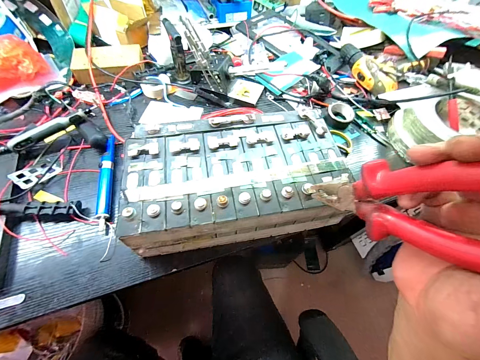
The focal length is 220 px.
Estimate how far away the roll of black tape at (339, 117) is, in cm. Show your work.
Edge pixels: (341, 101), (341, 129)
Real size across the line of sight ≈ 6.2 cm
Size in the image = 129 - 101 = 28 px
Depth = focal length * real size / size in the image = 220 * 6.2 / 28 = 48.7 cm
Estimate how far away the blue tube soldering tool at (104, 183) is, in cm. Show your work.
Edge pixels: (111, 135), (102, 231)
Real size across the line of sight ≈ 17.1 cm
Size in the image = sqrt((111 - 102)^2 + (231 - 135)^2) = 96 px
Depth = focal length * real size / size in the image = 220 * 17.1 / 96 = 39.2 cm
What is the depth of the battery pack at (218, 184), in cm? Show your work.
Edge pixels: (120, 194), (350, 172)
Real size across the line of sight ≈ 36.3 cm
Size in the image = sqrt((350 - 120)^2 + (194 - 172)^2) = 231 px
Depth = focal length * real size / size in the image = 220 * 36.3 / 231 = 34.6 cm
